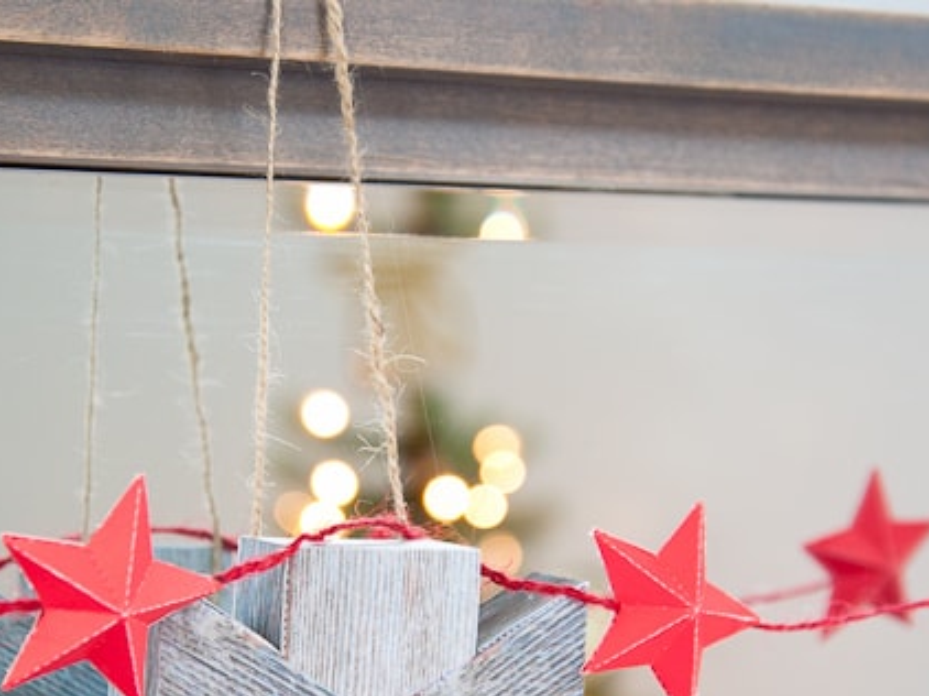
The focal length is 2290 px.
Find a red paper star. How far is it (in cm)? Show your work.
Position in the image: (100, 597)
Endpoints: (12, 688), (150, 523)
Size in pixels = sqrt((150 - 12)^2 + (688 - 523)^2) = 215 px
True size ≈ 4.7 cm
Depth = focal length * true size / size in pixels = 2290 * 4.7 / 215 = 50.1 cm
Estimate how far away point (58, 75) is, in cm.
57.1
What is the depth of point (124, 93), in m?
0.576
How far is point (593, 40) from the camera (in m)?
0.601
